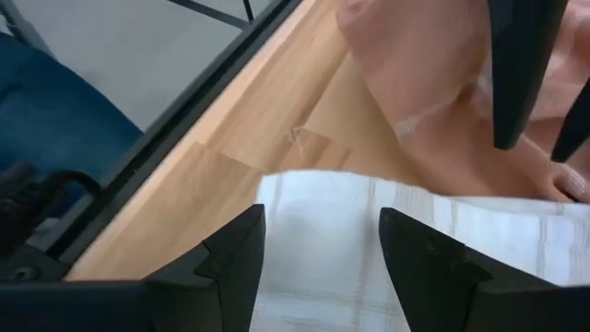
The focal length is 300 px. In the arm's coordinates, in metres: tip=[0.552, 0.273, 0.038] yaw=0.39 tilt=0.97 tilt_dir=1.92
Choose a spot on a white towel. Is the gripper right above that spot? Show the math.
White towel: at (326, 291)
Spot straight below the gripper: (319, 232)
Offset right in the picture ≈ 0.003 m
Offset up in the picture ≈ -0.021 m
Picture right, in the arm's axes = (cos(yaw), sin(yaw)) = (cos(0.39), sin(0.39)) = (0.925, 0.380)
Picture up, in the arm's axes = (-sin(yaw), cos(yaw)) = (-0.380, 0.925)
Move = offset right × picture right + offset up × picture up = 0.003 × (0.925, 0.380) + (-0.021) × (-0.380, 0.925) = (0.011, -0.018) m
New position = tip + move = (0.552, 0.273) + (0.011, -0.018) = (0.563, 0.255) m
Distance to move = √(0.011² + (-0.018)²) = 0.021 m
Lined up (within 0.02 m)? 0.021 ≥ 0.02, so no
